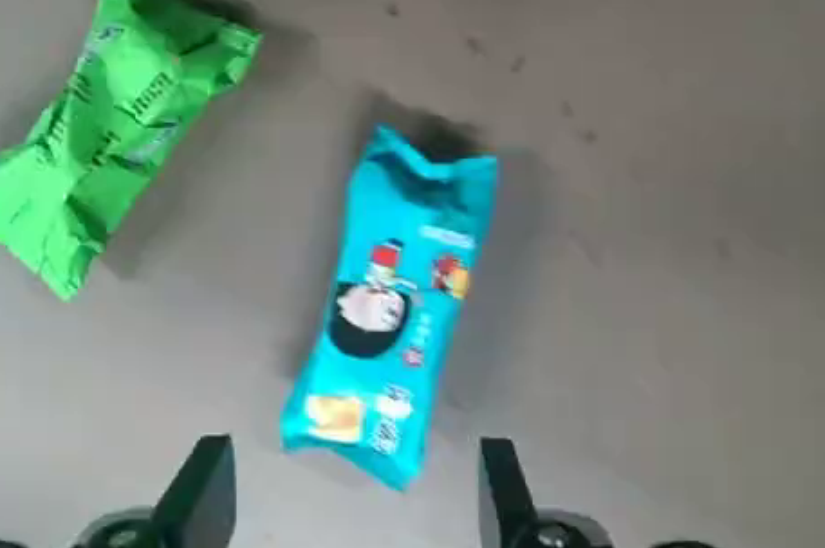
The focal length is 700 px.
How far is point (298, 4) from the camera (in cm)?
28.0
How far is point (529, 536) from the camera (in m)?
0.105
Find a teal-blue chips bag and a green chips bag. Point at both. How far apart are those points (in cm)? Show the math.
Teal-blue chips bag: at (387, 309), depth ≈ 25.4 cm
Green chips bag: at (100, 172), depth ≈ 24.4 cm
Offset across the image ≈ 11.2 cm
Depth offset = 25.4 − 24.4 = 1.0 cm
Total distance = √(offset across the image² + depth offset²) = √(11.2² + 1.0²) = 11.2 cm
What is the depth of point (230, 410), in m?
0.288
